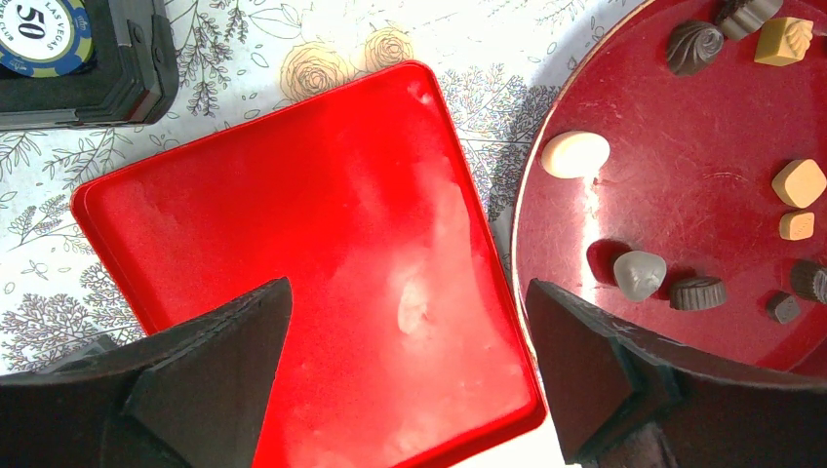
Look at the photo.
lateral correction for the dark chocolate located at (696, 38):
right
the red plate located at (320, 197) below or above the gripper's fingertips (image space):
above
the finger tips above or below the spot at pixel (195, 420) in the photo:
above
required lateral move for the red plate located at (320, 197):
left
